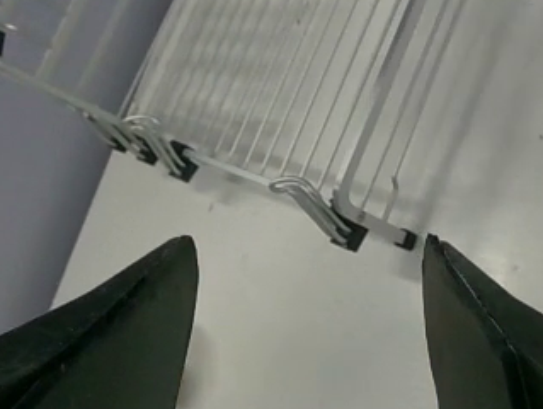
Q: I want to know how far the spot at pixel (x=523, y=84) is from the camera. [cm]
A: 47.7 centimetres
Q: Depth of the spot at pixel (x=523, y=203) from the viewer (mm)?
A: 449 millimetres
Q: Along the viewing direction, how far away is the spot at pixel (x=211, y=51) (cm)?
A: 76.5 centimetres
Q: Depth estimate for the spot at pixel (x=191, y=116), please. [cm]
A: 75.1 centimetres
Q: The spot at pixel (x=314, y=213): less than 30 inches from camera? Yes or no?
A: Yes
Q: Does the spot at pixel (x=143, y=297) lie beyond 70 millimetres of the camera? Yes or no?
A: Yes
